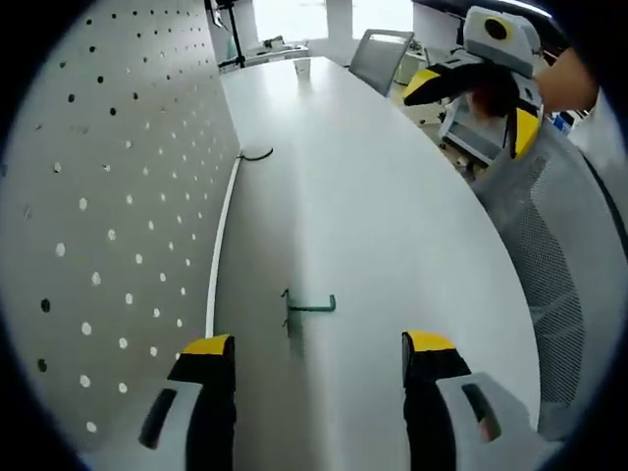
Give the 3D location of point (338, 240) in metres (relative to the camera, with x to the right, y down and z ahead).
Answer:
(0.022, 0.001, 0.213)

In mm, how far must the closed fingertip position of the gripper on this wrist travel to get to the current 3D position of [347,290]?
66

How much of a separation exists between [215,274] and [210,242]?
33mm

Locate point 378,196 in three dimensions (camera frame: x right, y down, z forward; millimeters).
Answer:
(76, -53, 245)

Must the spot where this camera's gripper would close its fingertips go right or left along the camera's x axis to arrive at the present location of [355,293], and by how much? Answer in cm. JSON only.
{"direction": "right", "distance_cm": 3.7}

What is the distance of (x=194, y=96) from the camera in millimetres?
151

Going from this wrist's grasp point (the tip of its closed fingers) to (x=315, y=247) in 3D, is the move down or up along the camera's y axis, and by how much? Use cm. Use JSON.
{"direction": "up", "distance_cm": 4.2}

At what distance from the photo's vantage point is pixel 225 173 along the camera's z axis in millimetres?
250

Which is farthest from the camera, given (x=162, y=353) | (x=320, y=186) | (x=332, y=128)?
(x=332, y=128)

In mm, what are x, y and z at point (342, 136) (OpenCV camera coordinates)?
(46, -181, 333)

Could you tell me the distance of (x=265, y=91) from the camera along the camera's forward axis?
22.07 inches

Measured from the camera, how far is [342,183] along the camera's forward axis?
26.2 cm

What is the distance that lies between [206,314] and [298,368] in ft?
0.315

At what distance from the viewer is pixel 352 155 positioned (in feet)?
0.977

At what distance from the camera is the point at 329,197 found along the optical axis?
0.248 m

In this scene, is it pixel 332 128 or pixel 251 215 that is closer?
pixel 251 215

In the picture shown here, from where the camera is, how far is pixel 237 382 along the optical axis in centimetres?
13.8

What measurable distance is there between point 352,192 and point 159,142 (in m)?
0.216

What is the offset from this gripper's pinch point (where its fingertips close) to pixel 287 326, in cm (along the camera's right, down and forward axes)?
(-2.3, 2.4, 4.2)

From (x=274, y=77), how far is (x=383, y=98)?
0.571 meters

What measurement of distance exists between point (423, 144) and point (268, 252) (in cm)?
32.9

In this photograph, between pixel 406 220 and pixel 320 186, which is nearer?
pixel 406 220

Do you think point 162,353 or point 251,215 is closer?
point 162,353

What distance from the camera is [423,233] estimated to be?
8.36 inches

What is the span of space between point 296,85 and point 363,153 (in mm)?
500

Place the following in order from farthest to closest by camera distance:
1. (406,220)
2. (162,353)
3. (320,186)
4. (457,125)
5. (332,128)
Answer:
1. (457,125)
2. (332,128)
3. (320,186)
4. (406,220)
5. (162,353)

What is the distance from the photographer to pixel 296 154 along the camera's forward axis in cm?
30.6
